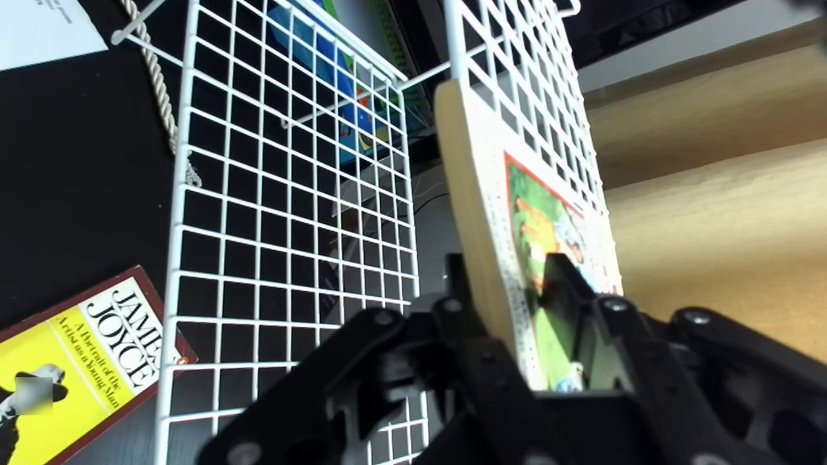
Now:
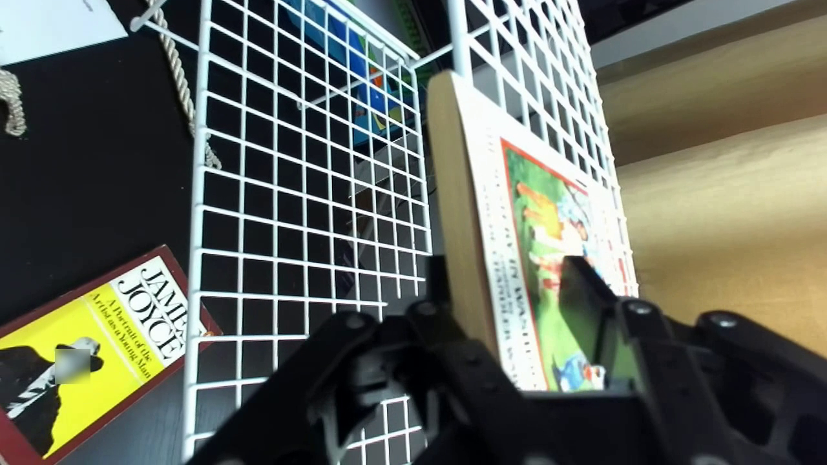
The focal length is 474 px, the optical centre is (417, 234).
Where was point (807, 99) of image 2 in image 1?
[784, 129]
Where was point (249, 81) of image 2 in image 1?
[235, 98]
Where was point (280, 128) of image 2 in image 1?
[266, 146]
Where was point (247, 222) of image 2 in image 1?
[228, 243]
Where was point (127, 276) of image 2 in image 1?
[97, 298]
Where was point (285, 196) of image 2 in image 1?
[269, 216]
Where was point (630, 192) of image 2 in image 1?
[616, 216]
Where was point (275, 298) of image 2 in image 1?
[256, 323]
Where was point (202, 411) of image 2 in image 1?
[174, 443]
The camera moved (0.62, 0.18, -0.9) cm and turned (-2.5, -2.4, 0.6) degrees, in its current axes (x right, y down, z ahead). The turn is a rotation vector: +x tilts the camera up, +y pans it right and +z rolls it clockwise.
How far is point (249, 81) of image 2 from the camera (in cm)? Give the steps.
Match in image 1: (235, 98)
Lens distortion: small
Corrected for the turn = (235, 98) rotated by (2.5, 2.4, -0.6) degrees = (254, 79)
Shift in x = 254 − 249 = 5 px, too small to triangulate
Depth by eye ≈ 57.7 cm
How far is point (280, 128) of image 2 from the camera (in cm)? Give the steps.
Match in image 1: (266, 146)
Lens distortion: small
Corrected for the turn = (266, 146) rotated by (2.5, 2.4, -0.6) degrees = (285, 127)
Shift in x = 285 − 280 = 5 px, too small to triangulate
Depth by eye ≈ 59.9 cm
